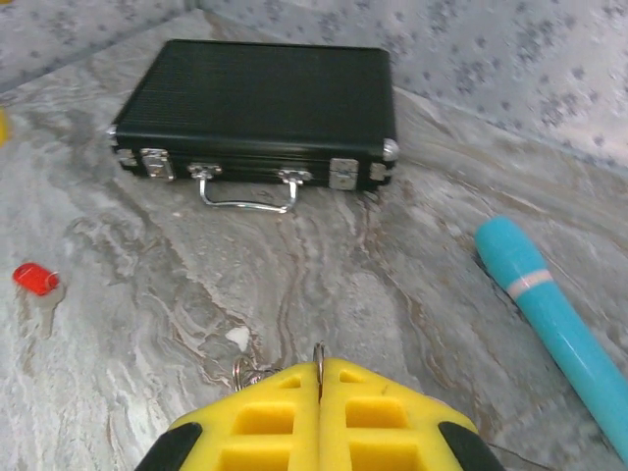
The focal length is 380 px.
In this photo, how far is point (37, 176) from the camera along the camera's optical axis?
0.435 meters

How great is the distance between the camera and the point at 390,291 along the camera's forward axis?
345 mm

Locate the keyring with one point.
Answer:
(319, 358)

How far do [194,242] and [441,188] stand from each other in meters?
0.269

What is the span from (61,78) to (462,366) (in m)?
0.649

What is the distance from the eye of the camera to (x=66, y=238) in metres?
0.380

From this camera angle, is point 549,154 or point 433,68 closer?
point 549,154

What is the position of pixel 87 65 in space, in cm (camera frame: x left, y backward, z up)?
(35.0, -58.4, 26.3)

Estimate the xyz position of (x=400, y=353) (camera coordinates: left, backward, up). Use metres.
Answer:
(-0.069, -0.310, -0.096)

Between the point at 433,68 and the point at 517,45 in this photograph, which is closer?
the point at 517,45

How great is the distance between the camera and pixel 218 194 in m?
0.416

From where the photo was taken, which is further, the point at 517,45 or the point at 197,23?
the point at 197,23

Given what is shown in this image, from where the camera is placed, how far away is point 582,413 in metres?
0.282

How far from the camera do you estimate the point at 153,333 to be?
1.051ft

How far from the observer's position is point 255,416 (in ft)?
0.237

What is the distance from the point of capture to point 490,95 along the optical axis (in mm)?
504

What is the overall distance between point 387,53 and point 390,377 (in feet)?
1.265

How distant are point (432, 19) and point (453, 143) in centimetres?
16.8
